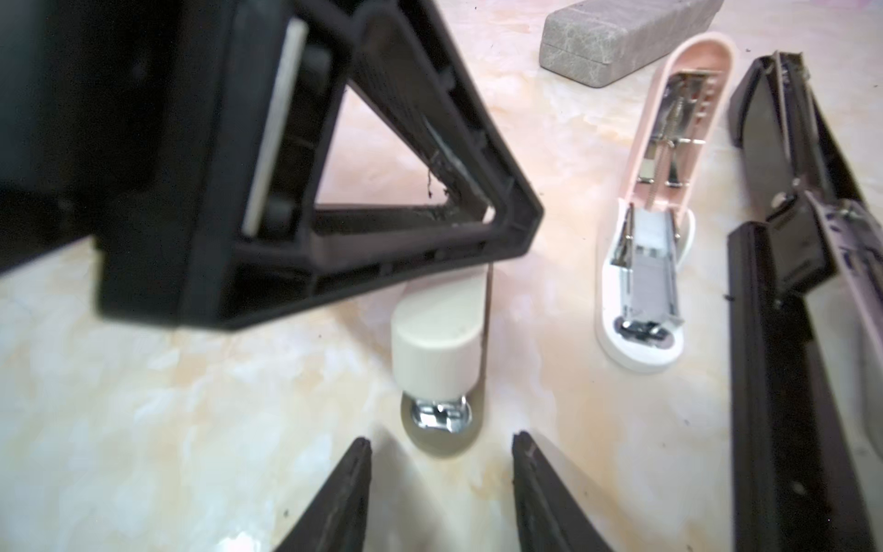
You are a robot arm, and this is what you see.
**Question:** If the pink stapler at <654, 267> rolls and bumps the long black stapler at <788, 382>, does the long black stapler at <788, 382> get pushed right or left as the camera sees it?
**Answer:** Right

**Question:** To centre the grey speckled block at <621, 33>, which direction would be counterproductive to pan, left or right?
**Answer:** Left

**Question:** Suppose the grey speckled block at <621, 33> and the pink stapler at <654, 267> traded spots. Would the grey speckled block at <621, 33> then be farther from the camera than the pink stapler at <654, 267>?
**Answer:** No

**Question:** If someone looked at this image through the back of the sheet, on which side of the pink stapler at <654, 267> would they see the small cream stapler at <435, 353>, right or left?
**Answer:** Right

**Question:** If x were measured rightward from the left edge, which of the long black stapler at <788, 382> and the image centre would have the higher x, the centre or the object?
**Answer:** The object

**Question:** Is it true or false that the small cream stapler at <435, 353> lies on the side of the grey speckled block at <621, 33> opposite the left?
**Answer:** False

